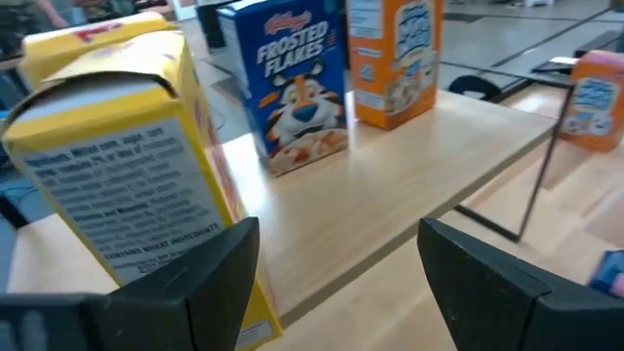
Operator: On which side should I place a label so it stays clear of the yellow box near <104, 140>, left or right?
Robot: right
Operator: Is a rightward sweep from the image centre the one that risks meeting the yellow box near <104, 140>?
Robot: no
